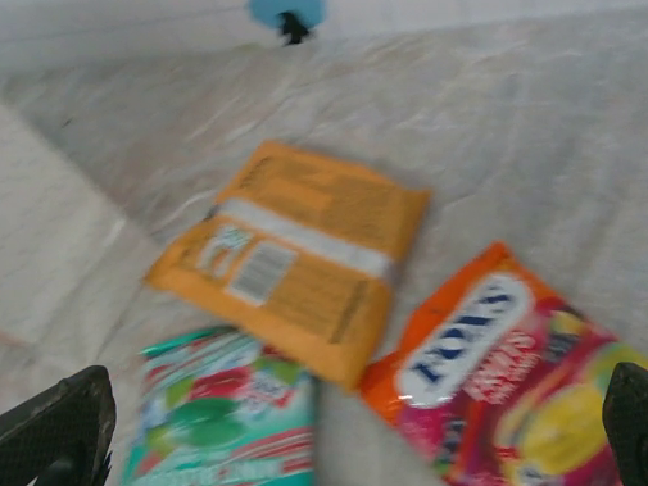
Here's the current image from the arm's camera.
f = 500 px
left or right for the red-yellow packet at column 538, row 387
right
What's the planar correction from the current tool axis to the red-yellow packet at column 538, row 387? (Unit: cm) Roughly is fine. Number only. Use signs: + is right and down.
(10, 13)
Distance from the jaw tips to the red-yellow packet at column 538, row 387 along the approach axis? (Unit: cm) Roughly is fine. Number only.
13
